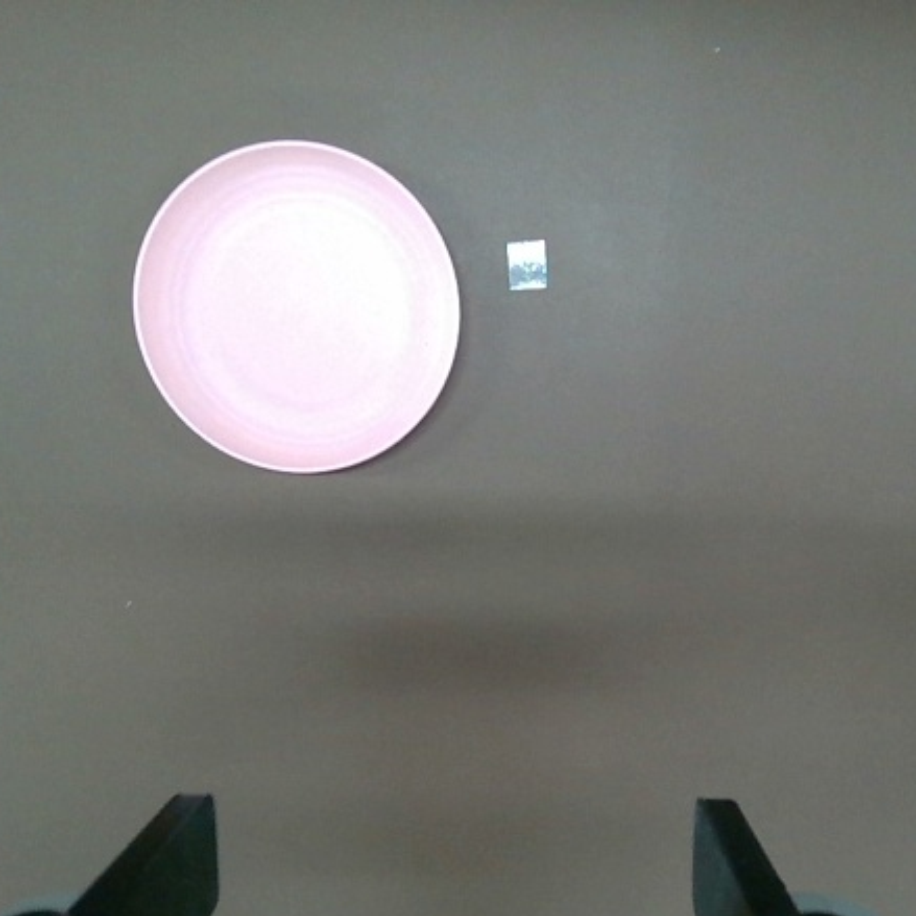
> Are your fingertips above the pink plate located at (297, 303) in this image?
no
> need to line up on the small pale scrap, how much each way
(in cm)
right by 2.2, up by 18.9
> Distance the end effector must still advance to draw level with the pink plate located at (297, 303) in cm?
36.0
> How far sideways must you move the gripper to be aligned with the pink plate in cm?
left by 12.4
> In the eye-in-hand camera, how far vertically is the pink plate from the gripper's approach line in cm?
up by 16.1
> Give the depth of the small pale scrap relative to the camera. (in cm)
51.5
